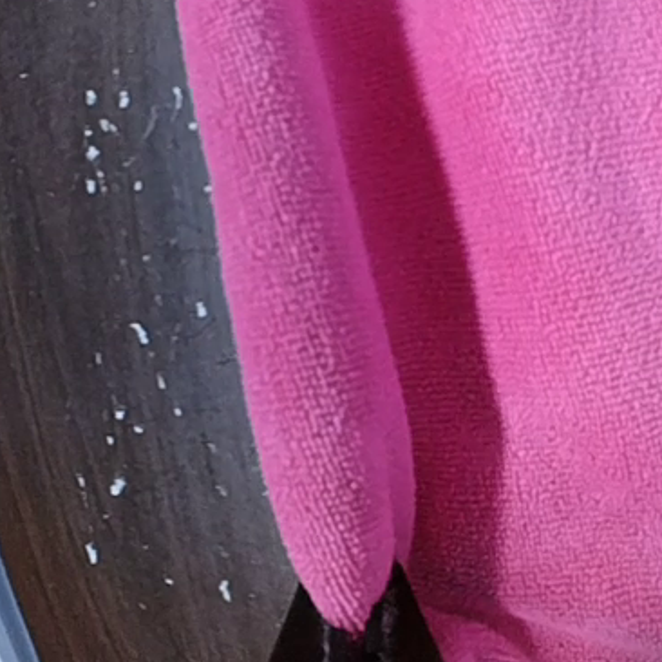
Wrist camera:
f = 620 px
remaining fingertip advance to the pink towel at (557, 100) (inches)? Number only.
0.8
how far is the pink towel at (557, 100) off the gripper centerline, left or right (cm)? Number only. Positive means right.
2.8
